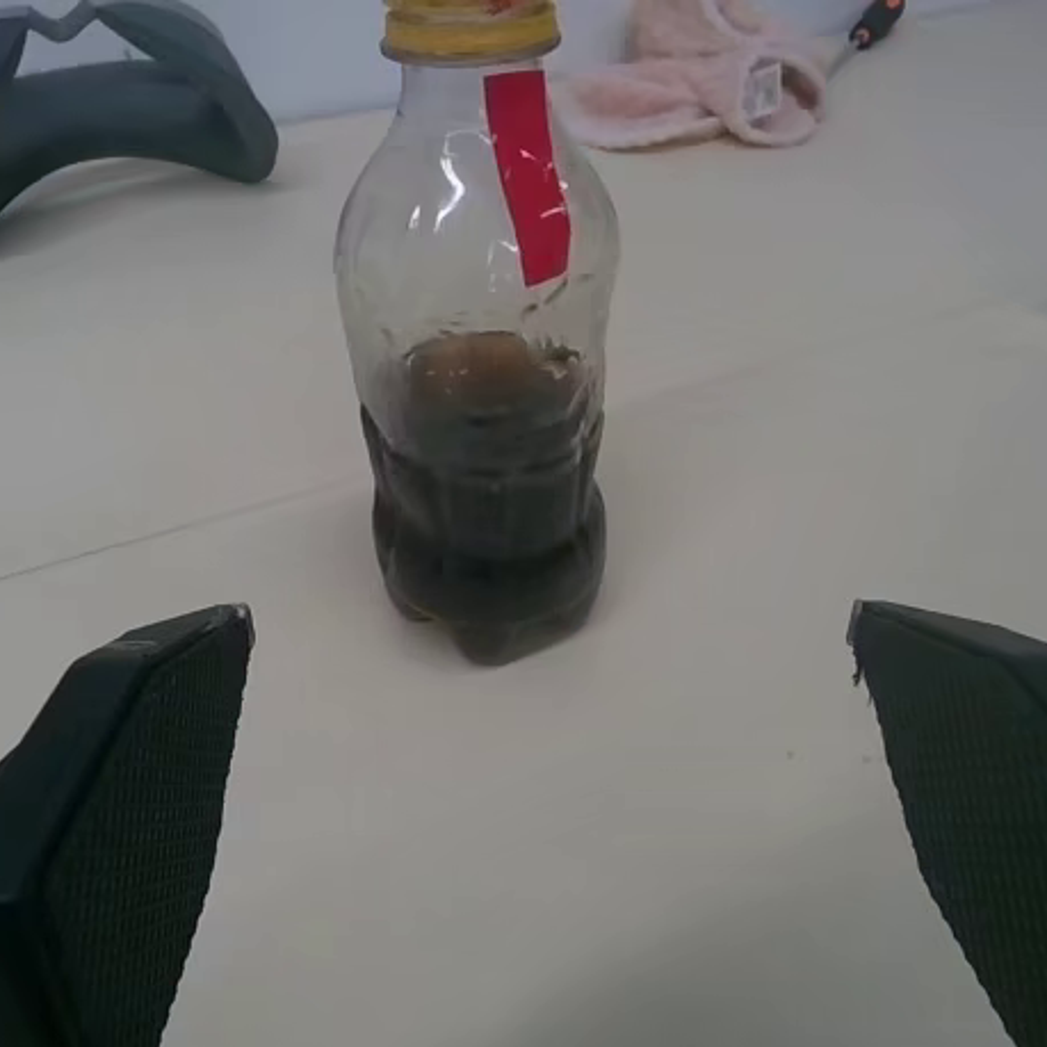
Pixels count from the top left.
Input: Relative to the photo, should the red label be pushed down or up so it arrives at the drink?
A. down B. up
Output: A
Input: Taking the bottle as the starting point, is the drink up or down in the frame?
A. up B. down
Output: B
